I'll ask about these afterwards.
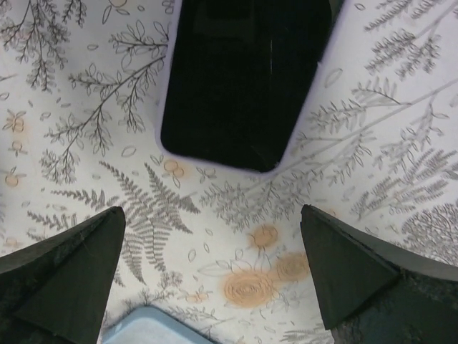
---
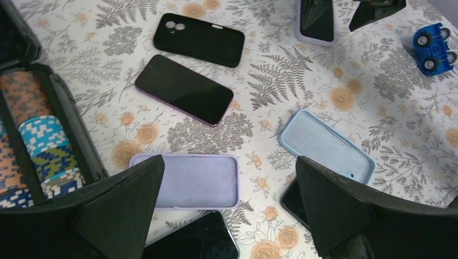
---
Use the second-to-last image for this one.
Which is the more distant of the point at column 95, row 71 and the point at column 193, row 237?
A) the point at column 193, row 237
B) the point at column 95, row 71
A
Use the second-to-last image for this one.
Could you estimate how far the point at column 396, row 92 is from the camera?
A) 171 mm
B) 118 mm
A
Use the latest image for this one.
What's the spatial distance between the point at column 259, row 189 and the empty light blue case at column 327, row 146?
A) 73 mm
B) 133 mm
B
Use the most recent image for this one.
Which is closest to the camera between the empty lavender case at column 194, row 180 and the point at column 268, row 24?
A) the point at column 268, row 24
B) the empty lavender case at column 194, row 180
B
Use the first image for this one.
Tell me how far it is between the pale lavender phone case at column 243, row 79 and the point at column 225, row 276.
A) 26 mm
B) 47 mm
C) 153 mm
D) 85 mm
C
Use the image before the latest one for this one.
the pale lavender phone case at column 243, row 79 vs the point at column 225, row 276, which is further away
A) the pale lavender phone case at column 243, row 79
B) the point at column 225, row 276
B
